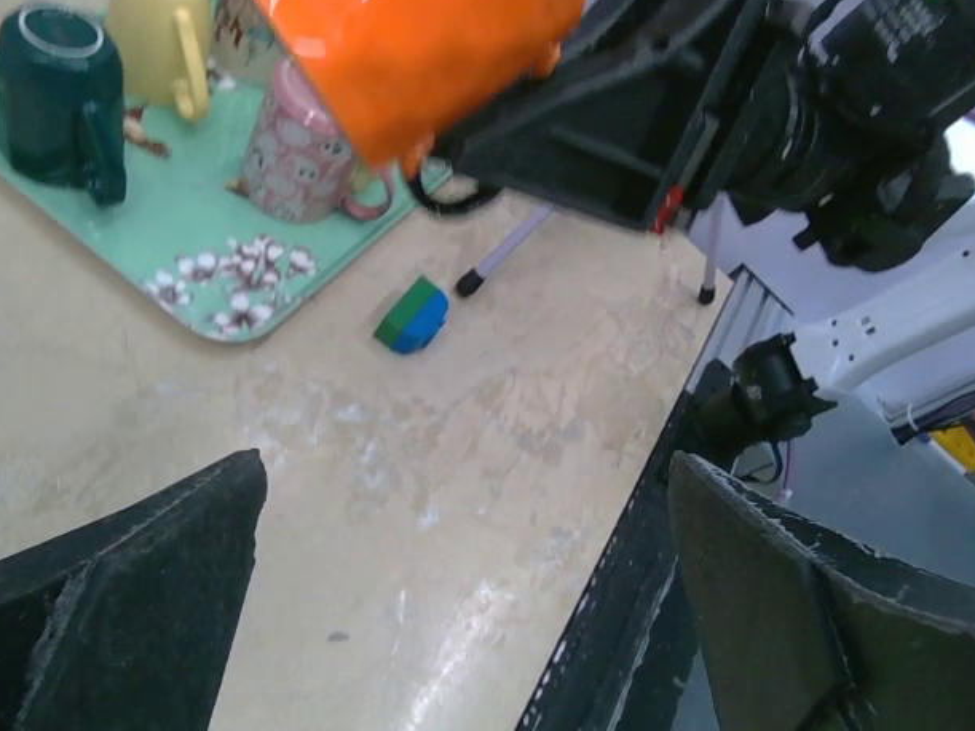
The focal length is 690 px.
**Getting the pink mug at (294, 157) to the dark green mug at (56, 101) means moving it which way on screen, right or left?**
Left.

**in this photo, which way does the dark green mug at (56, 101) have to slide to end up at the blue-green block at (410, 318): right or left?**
Right.

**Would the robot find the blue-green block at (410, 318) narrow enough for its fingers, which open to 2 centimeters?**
No.

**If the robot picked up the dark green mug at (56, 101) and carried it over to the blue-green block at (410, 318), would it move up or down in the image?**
Down.

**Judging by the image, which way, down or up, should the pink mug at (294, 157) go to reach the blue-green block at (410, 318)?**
Down.

